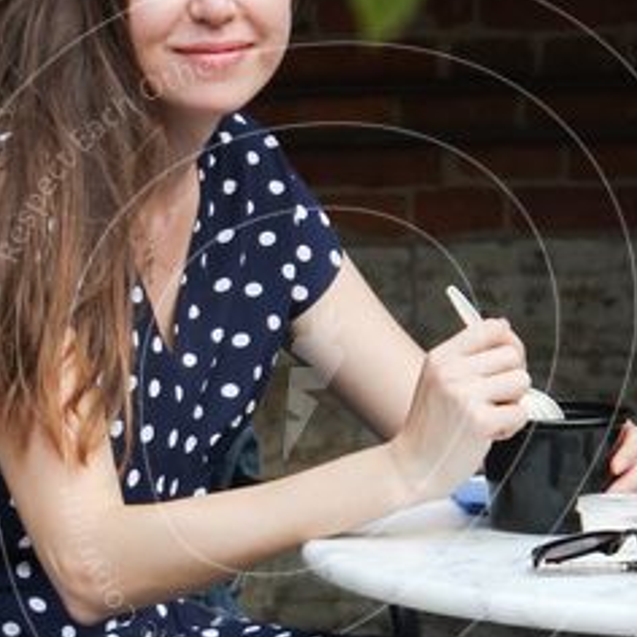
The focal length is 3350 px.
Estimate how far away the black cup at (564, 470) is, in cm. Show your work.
Edges: (483, 470), (610, 470)
True size ≈ 10.8 cm
Size in pixels = 610 − 483 = 127 px
Depth = focal length × true size ÷ size in pixels = 3350 × 10.8 ÷ 127 = 284.9 cm
